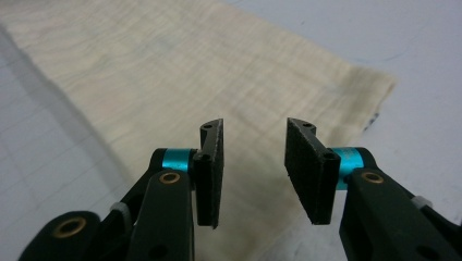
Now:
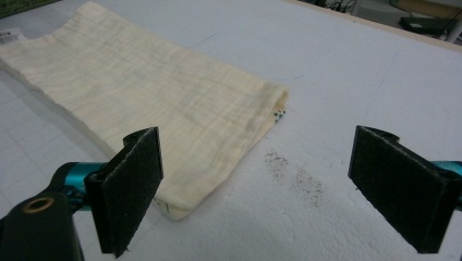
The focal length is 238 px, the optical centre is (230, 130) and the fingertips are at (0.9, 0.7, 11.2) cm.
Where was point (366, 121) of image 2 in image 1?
out of view
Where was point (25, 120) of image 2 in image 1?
[13, 100]
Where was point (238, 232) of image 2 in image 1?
out of view
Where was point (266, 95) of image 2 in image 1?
[359, 90]
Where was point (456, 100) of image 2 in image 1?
out of view
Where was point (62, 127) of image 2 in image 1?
[58, 116]
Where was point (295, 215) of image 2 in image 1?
out of view
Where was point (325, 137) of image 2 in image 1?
[442, 164]
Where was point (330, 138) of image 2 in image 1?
[451, 167]
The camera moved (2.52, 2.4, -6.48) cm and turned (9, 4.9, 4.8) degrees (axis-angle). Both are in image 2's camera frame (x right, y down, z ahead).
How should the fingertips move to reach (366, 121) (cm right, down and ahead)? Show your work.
In image 1: out of view, so can't triangulate
Depth by eye ≈ 21.2 cm
Right of the camera = (x - centre x) × depth / focal length = (366 - 230) × 21.2 / 238 = 12.1 cm
Down from the camera = (y - centre y) × depth / focal length = (121 - 130) × 21.2 / 238 = -0.8 cm
Offset = (right, down, depth) - fingertips = (12.1, -0.8, 21.2) - (0.9, 0.7, 11.2) = (11.2, -1.5, 10.0) cm
If I closed now, would that point be between the fingertips? no
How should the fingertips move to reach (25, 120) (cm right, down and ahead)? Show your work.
In image 1: (13, 100)
Lens distortion: small
Corrected for the turn = (13, 100) rotated by (-9, -4.9, -4.8) degrees = (-27, 157)
Disparity in x = -27 - 25 = -52 px
Pixels from centre = -27 - 230 = -257 px
Depth = (focal length × move right - pixels from centre × move ahead) / disparity = (238 × 2.52 - (-257) × (-6.48)) / (-52) = (599.76 - 1665.36) / (-52) = -1065.6 / (-52) = 20.5 cm
Right of the camera ≈ -17.9 cm
Down from the camera ≈ -0.9 cm
Offset = (right, down, depth) - fingertips = (-17.9, -0.9, 20.5) - (0.9, 0.7, 11.2) = (-18.8, -1.6, 9.3) cm
If I closed now, would that point be between the fingertips? no
